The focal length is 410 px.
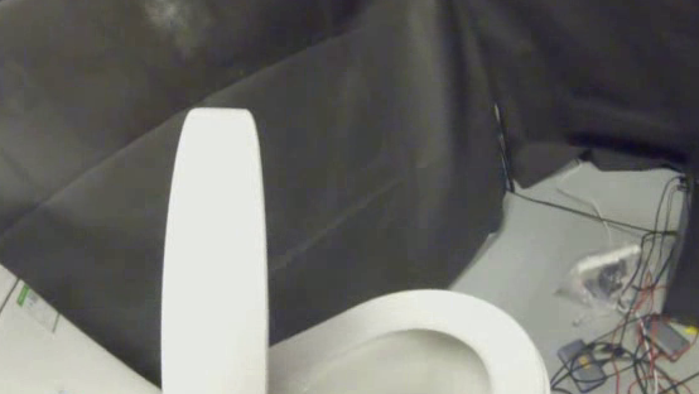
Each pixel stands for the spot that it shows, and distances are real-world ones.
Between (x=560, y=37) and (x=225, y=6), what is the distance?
0.998 metres

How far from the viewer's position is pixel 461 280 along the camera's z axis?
1.066 meters

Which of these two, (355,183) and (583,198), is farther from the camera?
(583,198)

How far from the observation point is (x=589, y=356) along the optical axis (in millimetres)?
681

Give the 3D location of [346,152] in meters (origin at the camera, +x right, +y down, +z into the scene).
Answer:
(-0.004, -0.107, 0.851)

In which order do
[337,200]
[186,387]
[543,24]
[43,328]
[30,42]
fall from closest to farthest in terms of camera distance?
1. [186,387]
2. [43,328]
3. [30,42]
4. [337,200]
5. [543,24]

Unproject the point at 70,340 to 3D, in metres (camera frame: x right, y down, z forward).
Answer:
(-0.326, 0.182, 0.376)

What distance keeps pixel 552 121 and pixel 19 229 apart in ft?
4.800

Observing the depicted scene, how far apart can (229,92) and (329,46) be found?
255 millimetres

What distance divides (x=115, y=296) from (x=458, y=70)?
97.9 centimetres

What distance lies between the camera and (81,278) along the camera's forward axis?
0.550 meters

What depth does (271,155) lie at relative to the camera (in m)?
0.754

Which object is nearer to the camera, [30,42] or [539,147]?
[30,42]

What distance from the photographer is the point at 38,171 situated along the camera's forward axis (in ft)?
1.652

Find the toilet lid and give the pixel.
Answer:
(213, 272)

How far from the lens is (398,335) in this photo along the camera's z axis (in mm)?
472

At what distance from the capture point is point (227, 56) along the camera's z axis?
2.218ft

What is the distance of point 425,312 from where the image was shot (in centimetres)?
46.3
